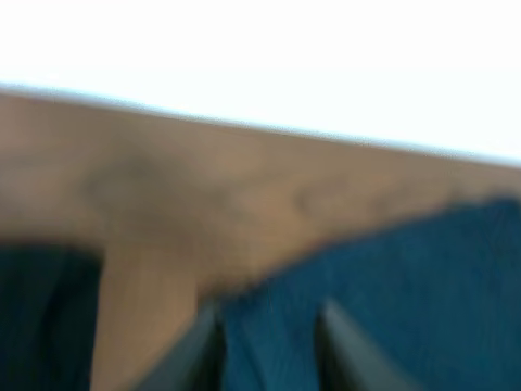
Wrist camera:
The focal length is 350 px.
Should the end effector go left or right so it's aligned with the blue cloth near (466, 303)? right
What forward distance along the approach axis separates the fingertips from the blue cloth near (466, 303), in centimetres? 23.5 cm
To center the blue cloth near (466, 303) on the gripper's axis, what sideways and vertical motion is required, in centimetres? right 22.5 cm; down 21.4 cm
